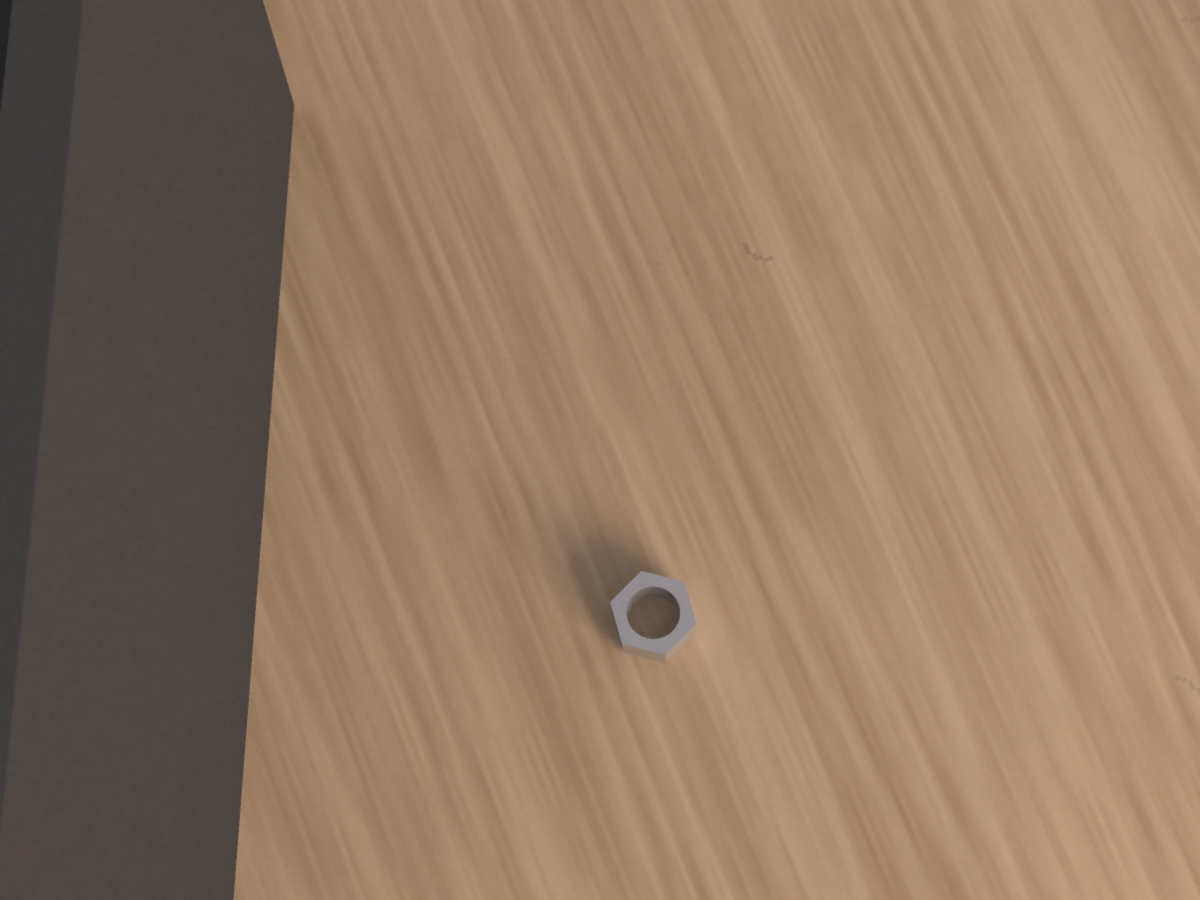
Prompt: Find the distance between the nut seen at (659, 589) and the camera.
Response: 48cm

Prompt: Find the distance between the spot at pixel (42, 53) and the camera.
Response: 33cm

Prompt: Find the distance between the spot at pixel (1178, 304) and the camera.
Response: 50cm

